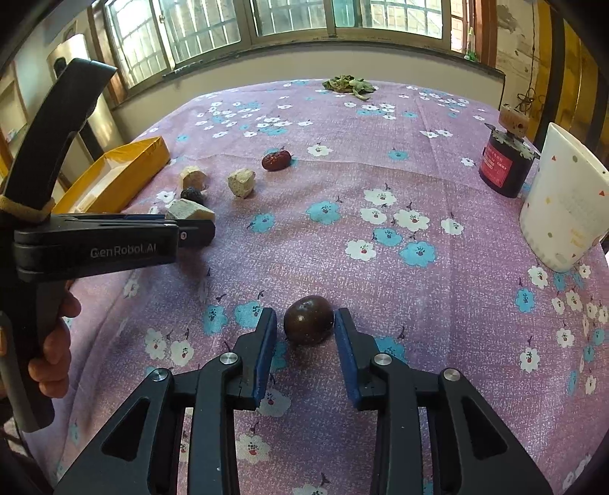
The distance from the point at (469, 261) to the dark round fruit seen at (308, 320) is 12 cm.
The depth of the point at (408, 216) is 17 cm.
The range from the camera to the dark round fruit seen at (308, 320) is 11 cm.
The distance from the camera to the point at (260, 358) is 8 cm.
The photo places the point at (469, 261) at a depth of 13 cm.
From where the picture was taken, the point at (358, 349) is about 8 cm away.
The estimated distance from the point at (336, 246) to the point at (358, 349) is 8 cm.
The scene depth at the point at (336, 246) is 16 cm.
